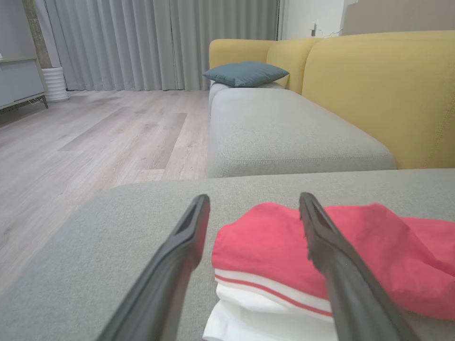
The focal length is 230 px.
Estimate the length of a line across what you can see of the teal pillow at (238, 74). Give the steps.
Physical size ≈ 65.5 cm
Endpoints: (203, 74), (288, 74)
Size in the image = 288 − 203 = 85 px
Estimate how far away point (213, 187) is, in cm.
42.6
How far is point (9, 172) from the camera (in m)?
1.181
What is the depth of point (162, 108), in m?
2.435
